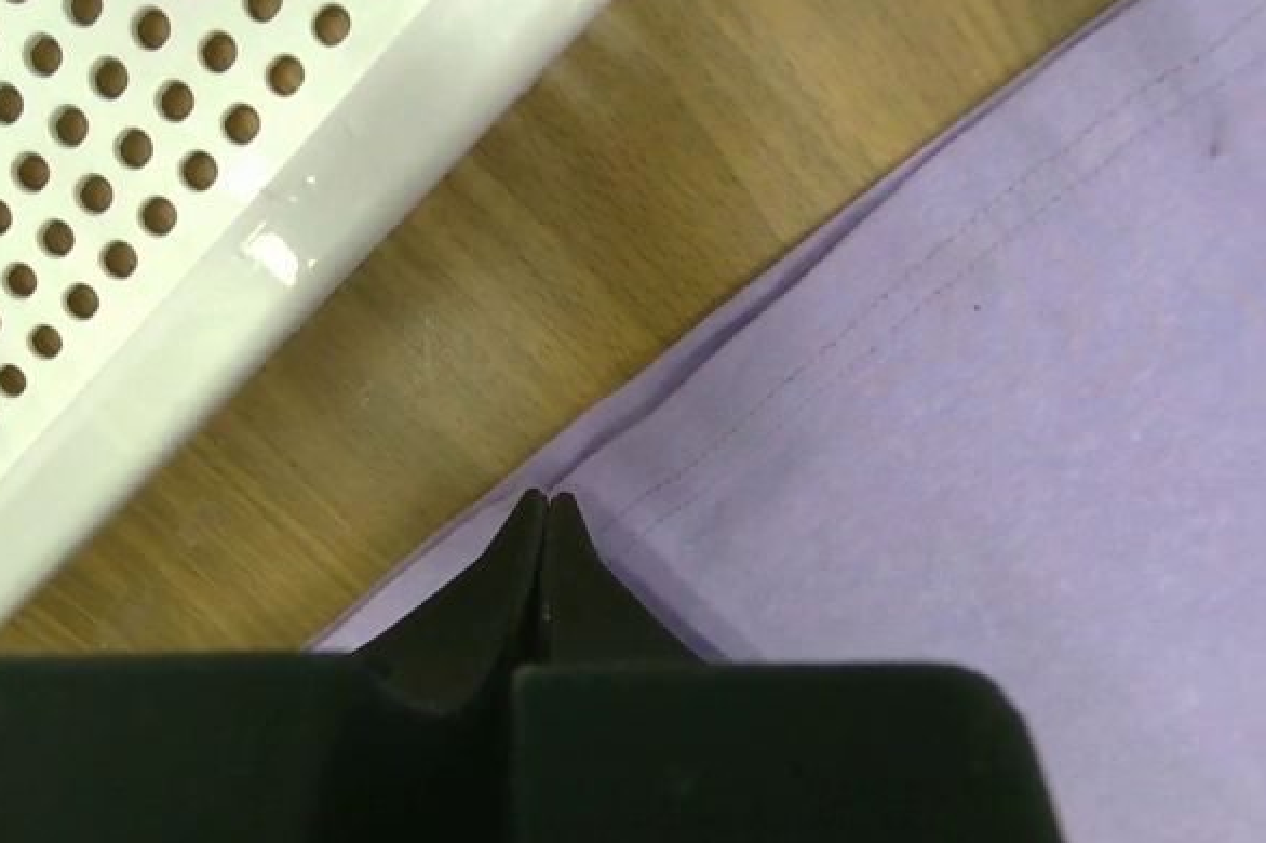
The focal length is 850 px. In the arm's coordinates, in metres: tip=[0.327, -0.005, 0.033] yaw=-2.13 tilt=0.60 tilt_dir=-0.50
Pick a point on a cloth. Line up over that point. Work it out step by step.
Cloth: at (968, 439)
Spot straight below the gripper: (554, 476)
Gap right in the picture ≈ 0.080 m
Gap up in the picture ≈ 0.009 m
Picture right, in the arm's axes = (cos(yaw), sin(yaw)) = (cos(-2.13), sin(-2.13)) = (-0.531, -0.848)
Picture up, in the arm's axes = (-sin(yaw), cos(yaw)) = (0.848, -0.531)
Move = gap right × picture right + gap up × picture up = 0.080 × (-0.531, -0.848) + 0.009 × (0.848, -0.531) = (-0.035, -0.073) m
New position = tip + move = (0.327, -0.005) + (-0.035, -0.073) = (0.292, -0.078) m
Distance to move = √((-0.035)² + (-0.073)²) = 0.081 m
Lined up to begin with (within 0.02 m)? 0.081 ≥ 0.02, so no
